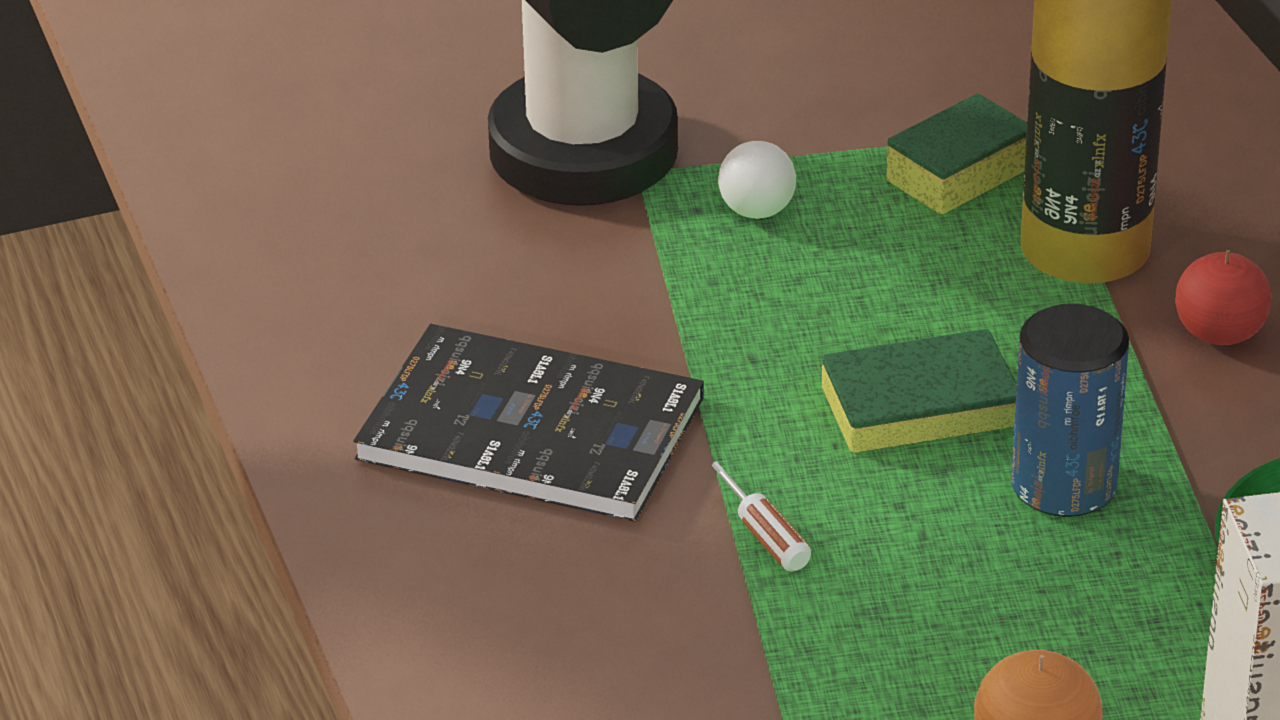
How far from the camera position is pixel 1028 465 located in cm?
230.8

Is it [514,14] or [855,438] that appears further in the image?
[514,14]

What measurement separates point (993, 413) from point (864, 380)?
8.5 centimetres

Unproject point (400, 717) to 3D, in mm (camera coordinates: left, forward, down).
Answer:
(140, 2194, 209)

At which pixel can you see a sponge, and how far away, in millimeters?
[919, 390], 2382 millimeters

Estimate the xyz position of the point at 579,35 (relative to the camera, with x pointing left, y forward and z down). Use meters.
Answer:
(0.040, 2.507, -0.217)

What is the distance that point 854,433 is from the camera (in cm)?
236.3

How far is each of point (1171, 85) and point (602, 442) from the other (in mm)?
586

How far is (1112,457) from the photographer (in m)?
2.30

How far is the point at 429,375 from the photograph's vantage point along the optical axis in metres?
2.42

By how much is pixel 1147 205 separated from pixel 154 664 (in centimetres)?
119.1

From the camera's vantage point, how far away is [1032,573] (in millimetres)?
2281

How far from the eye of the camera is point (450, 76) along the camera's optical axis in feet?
8.95

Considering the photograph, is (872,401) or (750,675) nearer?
(750,675)

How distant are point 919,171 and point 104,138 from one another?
22.93 inches

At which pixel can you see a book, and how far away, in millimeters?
[530, 421], 2381 millimeters

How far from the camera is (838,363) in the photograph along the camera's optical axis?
240.5cm

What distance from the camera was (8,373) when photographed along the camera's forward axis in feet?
12.01
